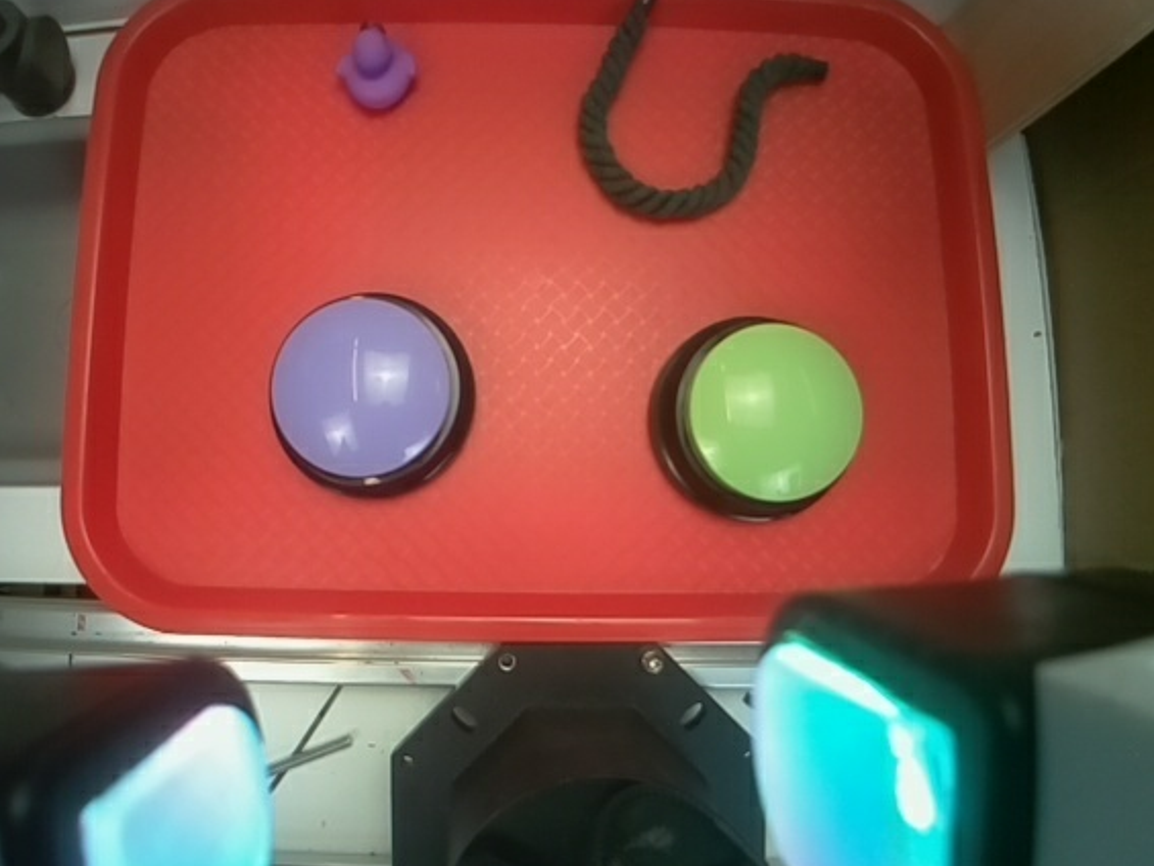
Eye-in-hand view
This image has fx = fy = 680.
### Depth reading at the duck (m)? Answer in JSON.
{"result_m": 0.29}

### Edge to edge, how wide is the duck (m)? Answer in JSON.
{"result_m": 0.03}

